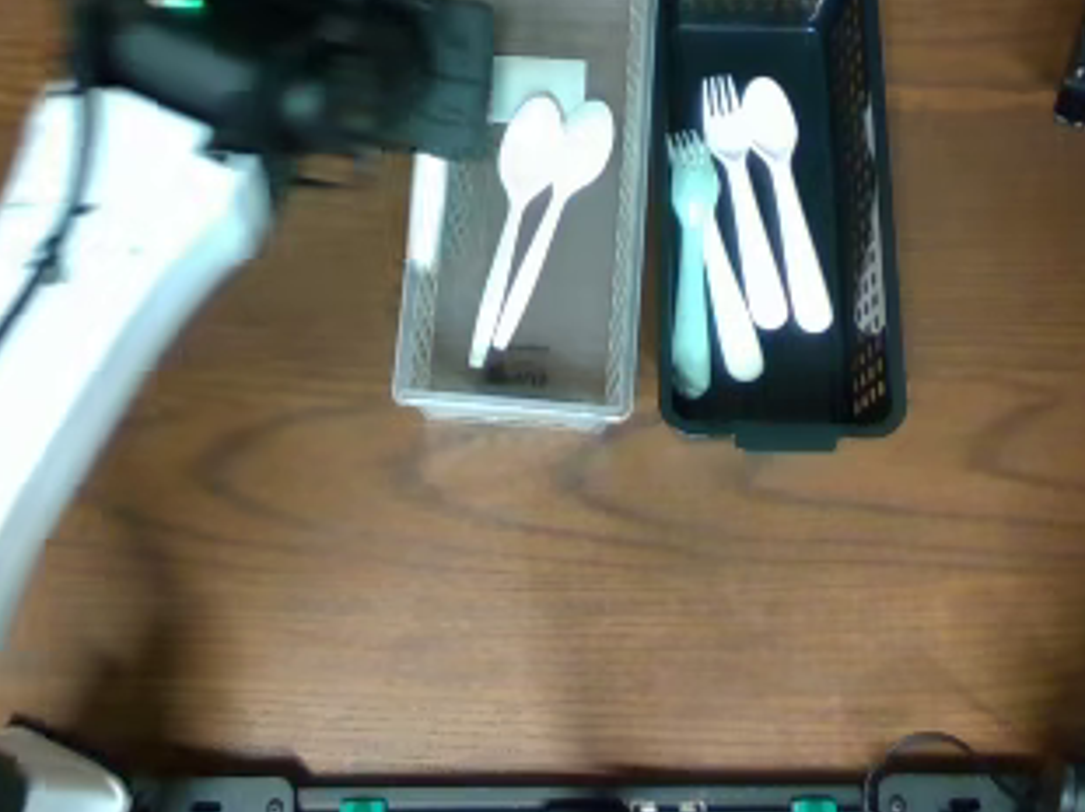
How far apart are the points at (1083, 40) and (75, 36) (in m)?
0.54
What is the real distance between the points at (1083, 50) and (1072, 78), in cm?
1.5
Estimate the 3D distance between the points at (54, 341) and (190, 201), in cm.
5.6
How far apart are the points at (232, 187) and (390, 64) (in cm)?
14.3
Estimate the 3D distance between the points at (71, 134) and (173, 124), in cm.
2.9
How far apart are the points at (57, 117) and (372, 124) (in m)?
0.17
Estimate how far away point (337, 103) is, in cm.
51.8
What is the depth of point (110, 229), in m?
0.45
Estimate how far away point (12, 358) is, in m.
0.43
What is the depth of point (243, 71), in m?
0.48
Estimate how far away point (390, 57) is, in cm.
59.9
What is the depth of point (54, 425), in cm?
43.9
